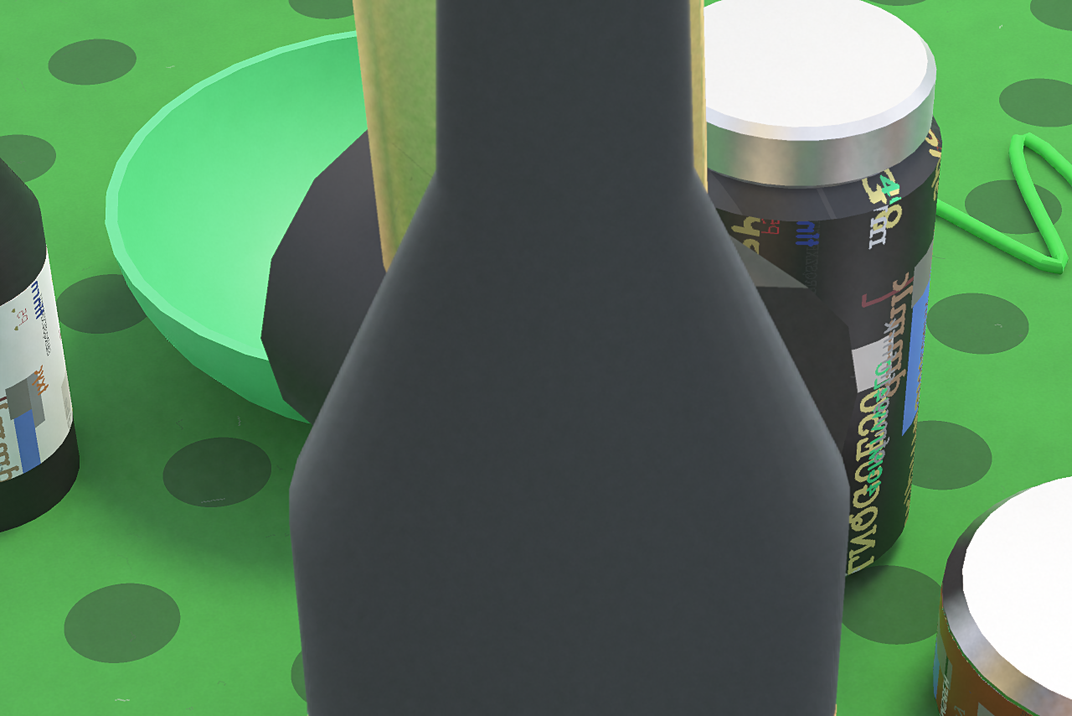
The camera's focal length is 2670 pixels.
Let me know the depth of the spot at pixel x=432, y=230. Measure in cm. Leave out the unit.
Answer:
33
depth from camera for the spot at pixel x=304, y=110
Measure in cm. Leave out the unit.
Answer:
73
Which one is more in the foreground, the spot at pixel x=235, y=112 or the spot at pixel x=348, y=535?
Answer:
spot at pixel x=348, y=535
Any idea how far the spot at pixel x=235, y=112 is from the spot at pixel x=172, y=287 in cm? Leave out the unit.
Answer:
6
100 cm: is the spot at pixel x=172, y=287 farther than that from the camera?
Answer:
No
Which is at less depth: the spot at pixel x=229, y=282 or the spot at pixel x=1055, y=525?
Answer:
spot at pixel x=1055, y=525
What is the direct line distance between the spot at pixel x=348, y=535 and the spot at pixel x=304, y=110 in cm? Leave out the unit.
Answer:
40
